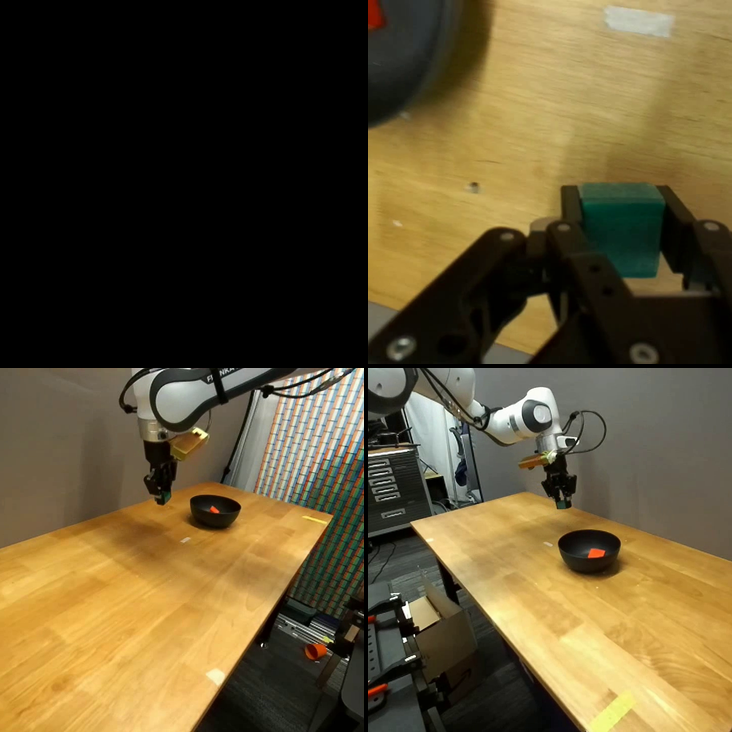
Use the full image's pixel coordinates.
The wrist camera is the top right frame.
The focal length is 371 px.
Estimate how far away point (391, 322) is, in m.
0.083
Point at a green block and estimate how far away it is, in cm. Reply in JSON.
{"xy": [624, 233], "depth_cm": 14.9}
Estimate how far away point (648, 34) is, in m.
0.230
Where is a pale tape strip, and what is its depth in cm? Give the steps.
Pixel: (638, 21)
Edge pixels: (604, 17), (672, 26)
Size in the image = sqrt((672 - 604)^2 + (26 - 17)^2) = 69 px
Physical size: about 4.1 cm
Depth = focal length * physical size / size in the image = 371 * 4.1 / 69 = 22.0 cm
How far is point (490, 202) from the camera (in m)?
0.297
